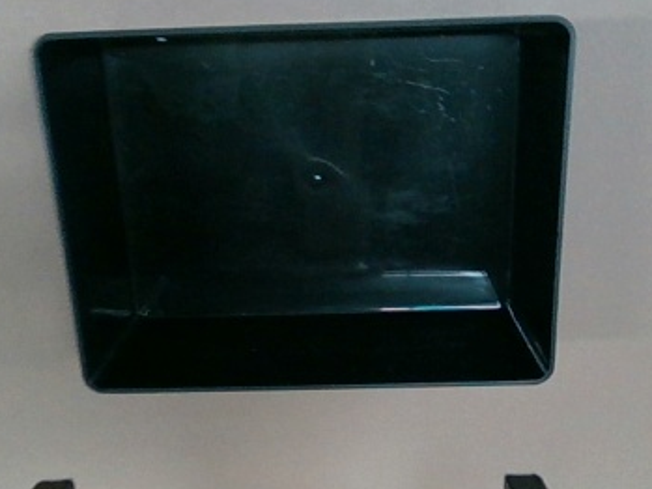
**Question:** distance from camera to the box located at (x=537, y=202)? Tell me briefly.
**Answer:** Roughly 0.498 m.

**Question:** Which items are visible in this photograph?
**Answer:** A dark rectangular bin on a plain pale surface and the gripper's two dark fingertips are visible.

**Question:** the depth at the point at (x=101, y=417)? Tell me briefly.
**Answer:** 0.636 m, roughly.

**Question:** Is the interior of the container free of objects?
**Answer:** Yes, it is empty.

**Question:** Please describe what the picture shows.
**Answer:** The picture shows an empty black rectangular container with raised sides resting on a plain light surface, with two dark gripper tips at the lower edge.

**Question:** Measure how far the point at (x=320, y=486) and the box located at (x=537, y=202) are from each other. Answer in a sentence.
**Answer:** It comes to 0.325 m.

